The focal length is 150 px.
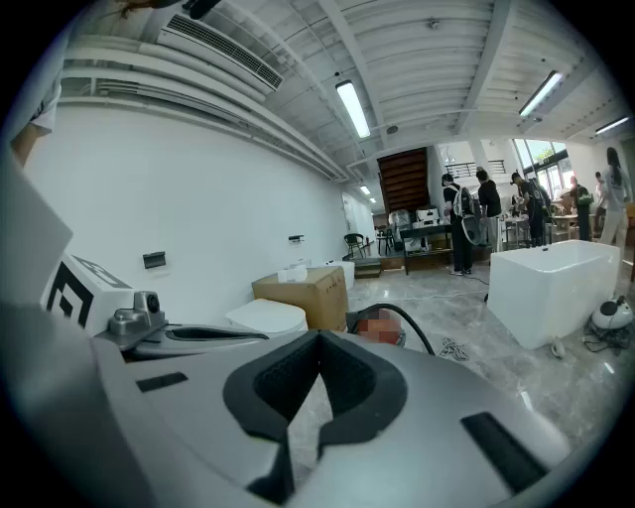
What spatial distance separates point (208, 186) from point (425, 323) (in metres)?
2.506

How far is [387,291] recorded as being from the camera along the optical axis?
2.173m

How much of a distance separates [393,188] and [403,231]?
216.0 centimetres

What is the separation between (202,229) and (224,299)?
26.75 inches

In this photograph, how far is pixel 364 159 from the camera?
3.031 m

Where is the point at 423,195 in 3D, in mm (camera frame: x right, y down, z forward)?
(3230, -1869, 3967)

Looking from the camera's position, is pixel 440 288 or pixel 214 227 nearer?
pixel 214 227

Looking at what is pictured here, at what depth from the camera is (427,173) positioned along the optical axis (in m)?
3.325

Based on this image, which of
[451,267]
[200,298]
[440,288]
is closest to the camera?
[200,298]

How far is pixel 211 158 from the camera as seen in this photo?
121.8cm

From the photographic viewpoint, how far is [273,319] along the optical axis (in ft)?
3.142

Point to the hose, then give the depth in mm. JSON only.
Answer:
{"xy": [412, 324], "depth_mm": 910}

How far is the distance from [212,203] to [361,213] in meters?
6.229

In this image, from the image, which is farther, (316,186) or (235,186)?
(316,186)

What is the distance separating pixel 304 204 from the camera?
2.671 m

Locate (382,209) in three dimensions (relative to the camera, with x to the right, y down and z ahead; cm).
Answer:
(290.2, -212.5, 649.5)

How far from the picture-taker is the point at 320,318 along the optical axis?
1.139 meters

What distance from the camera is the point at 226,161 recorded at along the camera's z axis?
1.377m
